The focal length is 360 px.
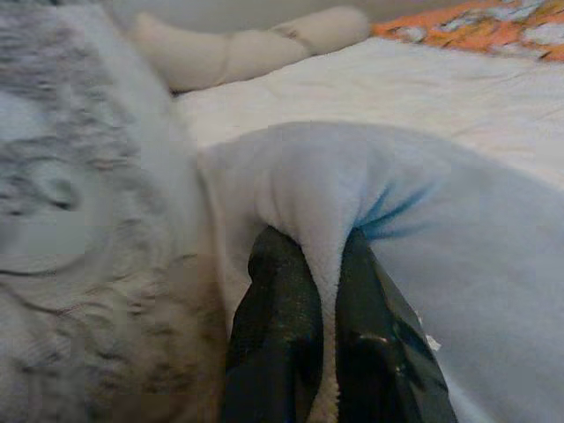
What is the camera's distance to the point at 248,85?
2.988 feet

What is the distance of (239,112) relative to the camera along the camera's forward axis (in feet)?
2.581

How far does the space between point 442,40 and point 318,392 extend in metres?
1.044

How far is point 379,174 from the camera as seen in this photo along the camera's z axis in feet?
0.313

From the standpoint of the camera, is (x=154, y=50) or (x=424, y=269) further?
(x=154, y=50)

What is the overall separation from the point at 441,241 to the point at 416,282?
0.049 feet

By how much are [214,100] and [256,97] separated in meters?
0.108

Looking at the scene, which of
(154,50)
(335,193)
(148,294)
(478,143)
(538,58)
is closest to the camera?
(335,193)

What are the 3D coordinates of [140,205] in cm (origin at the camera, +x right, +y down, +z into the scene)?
(-5.5, -0.3, 13.6)

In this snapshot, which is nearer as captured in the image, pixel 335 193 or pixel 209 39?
pixel 335 193

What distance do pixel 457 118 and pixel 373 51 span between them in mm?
473

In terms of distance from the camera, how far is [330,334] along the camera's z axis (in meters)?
0.065

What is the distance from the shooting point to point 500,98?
621 mm

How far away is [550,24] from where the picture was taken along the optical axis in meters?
0.842

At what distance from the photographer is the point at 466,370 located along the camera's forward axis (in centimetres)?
8.1

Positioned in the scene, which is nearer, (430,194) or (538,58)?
(430,194)

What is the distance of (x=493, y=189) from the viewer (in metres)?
0.120

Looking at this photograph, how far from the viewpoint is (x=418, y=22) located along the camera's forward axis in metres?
1.059

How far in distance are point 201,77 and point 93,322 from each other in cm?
92.2

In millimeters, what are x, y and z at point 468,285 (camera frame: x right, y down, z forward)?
(48, 19, 93)

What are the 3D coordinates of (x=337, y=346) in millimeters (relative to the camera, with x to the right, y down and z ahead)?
(9, 24, 63)

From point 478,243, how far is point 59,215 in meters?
0.126

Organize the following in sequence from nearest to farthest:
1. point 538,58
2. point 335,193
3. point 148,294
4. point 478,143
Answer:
1. point 335,193
2. point 148,294
3. point 478,143
4. point 538,58
